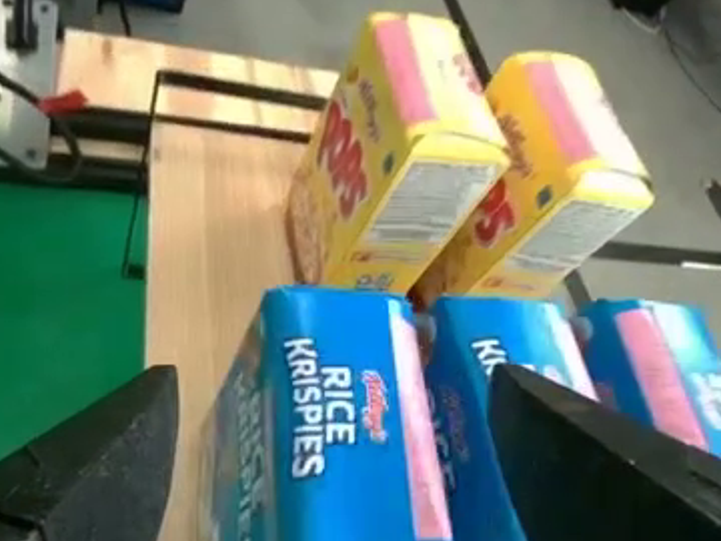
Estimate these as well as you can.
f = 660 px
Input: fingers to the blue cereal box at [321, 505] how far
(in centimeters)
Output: 4.0 centimeters.
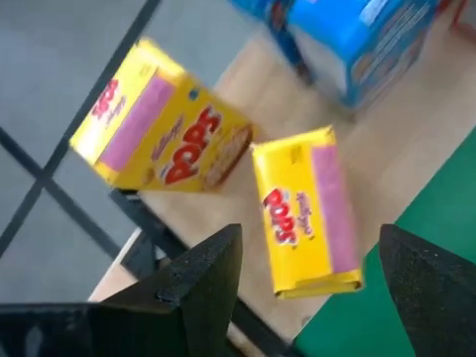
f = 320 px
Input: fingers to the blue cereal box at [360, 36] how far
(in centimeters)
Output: 9.3 centimeters.
